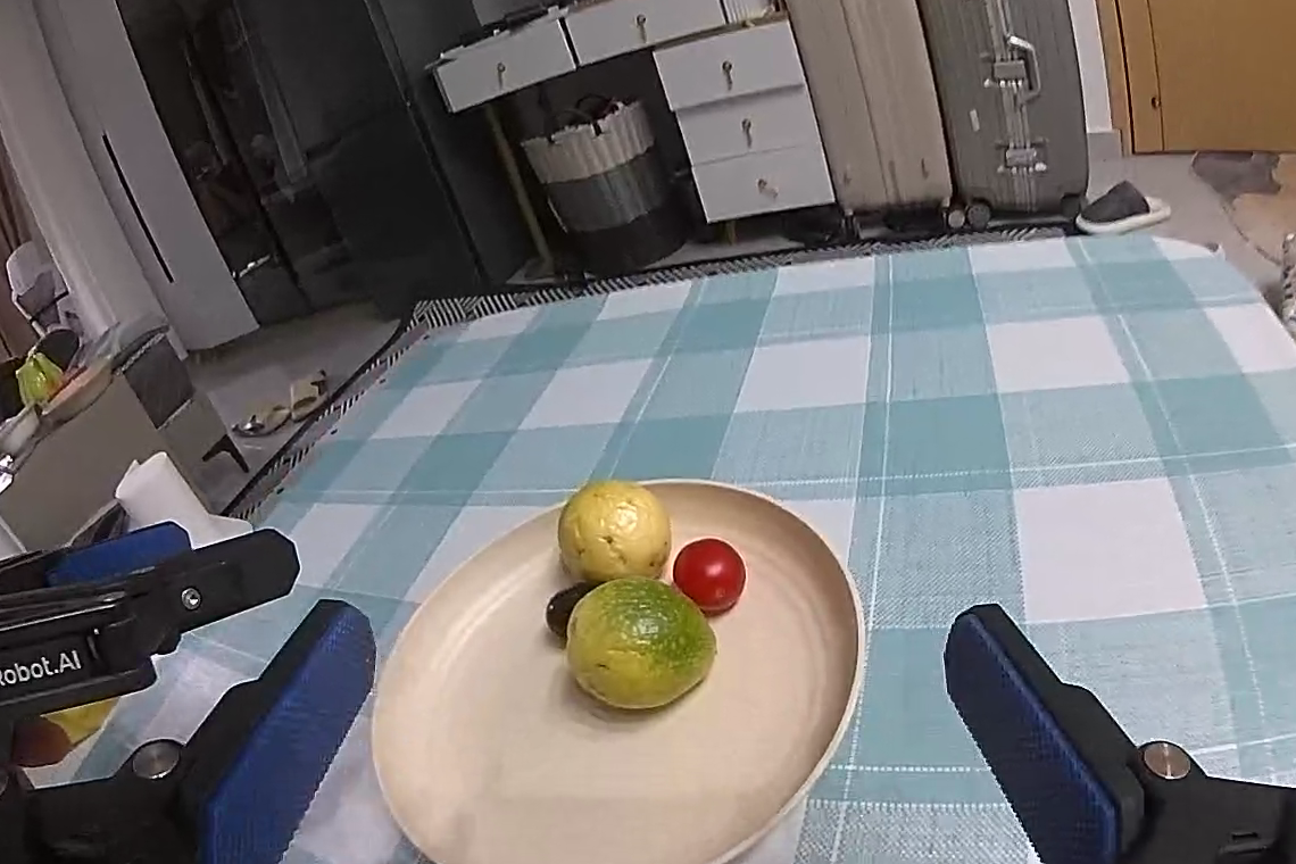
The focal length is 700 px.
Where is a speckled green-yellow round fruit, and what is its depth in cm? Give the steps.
Location: (637, 640)
Opposite edges: (577, 683), (694, 604)
Apparent size = √((694 − 577)² + (683 − 604)²) = 141 px
True size ≈ 5.2 cm
Distance = focal length × true size / apparent size = 700 × 5.2 / 141 = 25.8 cm
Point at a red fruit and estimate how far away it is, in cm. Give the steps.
Location: (713, 574)
Opposite edges: (684, 548), (738, 598)
Apparent size = √((738 − 684)² + (598 − 548)²) = 74 px
True size ≈ 3.1 cm
Distance = focal length × true size / apparent size = 700 × 3.1 / 74 = 29.3 cm
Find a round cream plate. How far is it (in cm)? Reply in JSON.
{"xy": [542, 795], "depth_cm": 23.8}
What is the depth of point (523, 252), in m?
2.504
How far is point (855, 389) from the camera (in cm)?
40.5
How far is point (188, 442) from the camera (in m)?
1.597
